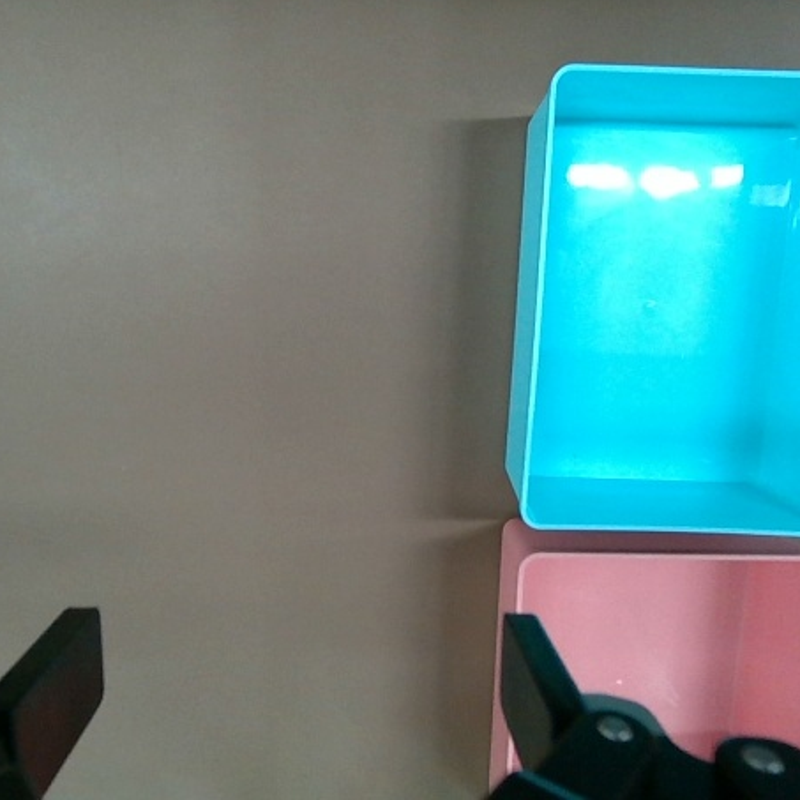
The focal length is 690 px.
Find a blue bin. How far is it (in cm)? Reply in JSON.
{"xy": [710, 209], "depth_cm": 55.8}
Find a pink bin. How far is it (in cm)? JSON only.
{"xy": [719, 640], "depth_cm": 60.2}
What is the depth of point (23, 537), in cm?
59.7
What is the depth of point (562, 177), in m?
0.556
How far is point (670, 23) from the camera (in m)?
0.536
